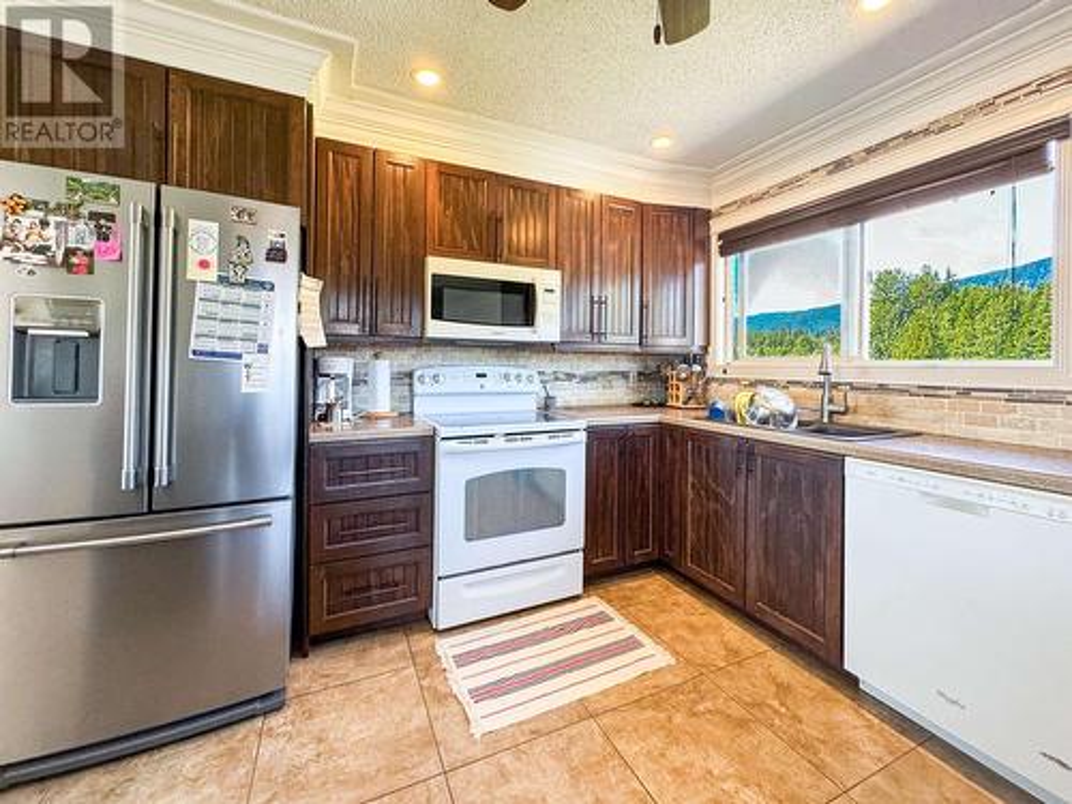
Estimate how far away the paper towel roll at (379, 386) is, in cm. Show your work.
Endpoints: (379, 358), (379, 414)
Physical span ≈ 30.0 cm
Span in pixels = 414 - 358 = 56 px
Focal length ≈ 470 px
Depth = focal length × physical span / span in pixels = 470 × 30.0 / 56 = 251.8 cm
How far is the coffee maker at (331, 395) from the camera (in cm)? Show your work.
Endpoints: (338, 356), (336, 425)
Physical span ≈ 33.9 cm
Span in pixels = √((338 - 336)² + (425 - 356)²) = 69 px
Depth = focal length × physical span / span in pixels = 470 × 33.9 / 69 = 230.9 cm
